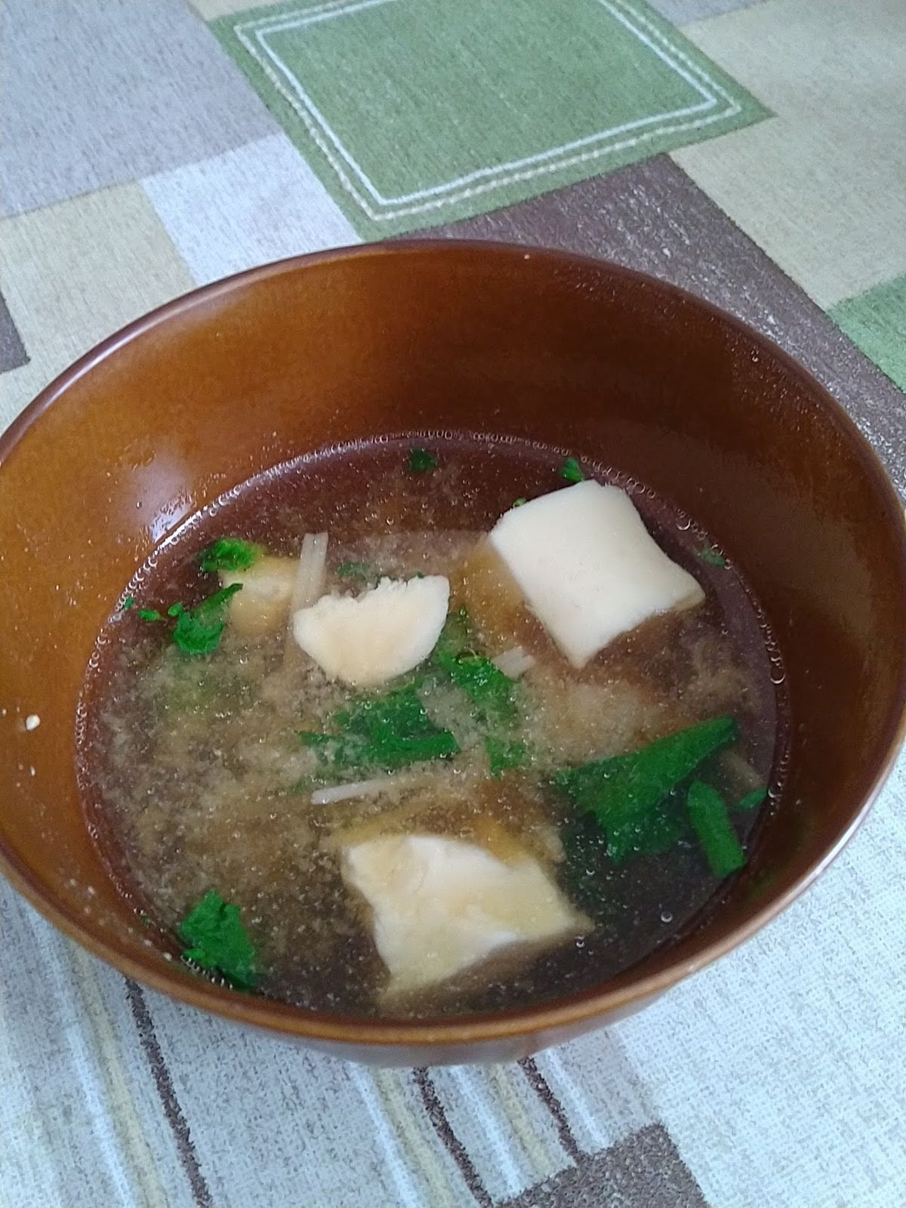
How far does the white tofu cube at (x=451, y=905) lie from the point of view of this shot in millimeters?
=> Looking through the camera, the white tofu cube at (x=451, y=905) is about 194 millimetres away.
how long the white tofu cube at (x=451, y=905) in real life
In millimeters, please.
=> The actual length of the white tofu cube at (x=451, y=905) is close to 27 millimetres.
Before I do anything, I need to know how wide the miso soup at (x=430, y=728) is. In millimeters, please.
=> The width across the miso soup at (x=430, y=728) works out to 88 millimetres.
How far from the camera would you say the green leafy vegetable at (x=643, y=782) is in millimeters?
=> Seen from the camera, the green leafy vegetable at (x=643, y=782) lies at a depth of 209 millimetres.
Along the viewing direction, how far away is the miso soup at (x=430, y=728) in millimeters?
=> Measured from the camera, the miso soup at (x=430, y=728) is 215 millimetres away.
